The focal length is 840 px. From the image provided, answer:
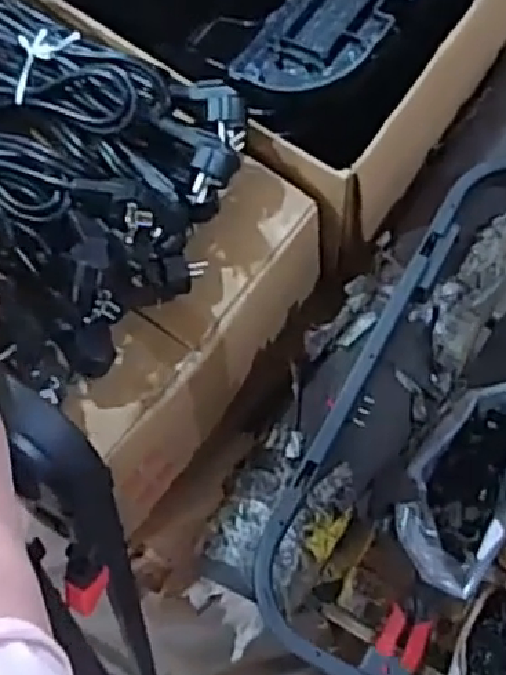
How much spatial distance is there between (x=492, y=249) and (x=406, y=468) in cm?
22.4

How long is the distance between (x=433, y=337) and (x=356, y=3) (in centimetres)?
30.6

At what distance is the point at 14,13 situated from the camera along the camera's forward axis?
2.419ft

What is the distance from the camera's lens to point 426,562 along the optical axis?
2.689 ft

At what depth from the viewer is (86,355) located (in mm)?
674

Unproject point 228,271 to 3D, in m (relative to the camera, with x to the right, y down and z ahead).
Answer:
(-0.020, -0.055, 0.725)

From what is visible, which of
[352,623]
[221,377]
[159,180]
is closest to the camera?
[159,180]

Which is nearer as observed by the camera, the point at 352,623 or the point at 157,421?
the point at 157,421

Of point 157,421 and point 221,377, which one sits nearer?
point 157,421

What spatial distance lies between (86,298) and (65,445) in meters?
0.115

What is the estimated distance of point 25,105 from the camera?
0.741 meters

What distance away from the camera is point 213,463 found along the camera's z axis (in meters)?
0.885

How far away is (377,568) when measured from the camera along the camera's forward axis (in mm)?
894

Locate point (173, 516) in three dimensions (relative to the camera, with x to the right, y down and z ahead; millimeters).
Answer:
(-85, 193, 899)

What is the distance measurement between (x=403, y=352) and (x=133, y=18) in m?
0.406

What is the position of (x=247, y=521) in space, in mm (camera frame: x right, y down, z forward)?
(-4, 157, 710)

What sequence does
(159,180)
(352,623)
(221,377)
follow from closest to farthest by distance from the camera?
(159,180) → (221,377) → (352,623)

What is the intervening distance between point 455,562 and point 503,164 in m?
0.393

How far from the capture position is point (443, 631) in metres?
0.882

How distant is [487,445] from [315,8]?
457 mm

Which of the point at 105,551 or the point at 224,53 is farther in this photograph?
the point at 224,53

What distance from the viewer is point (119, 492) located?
0.711 meters

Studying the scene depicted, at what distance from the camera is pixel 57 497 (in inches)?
24.78
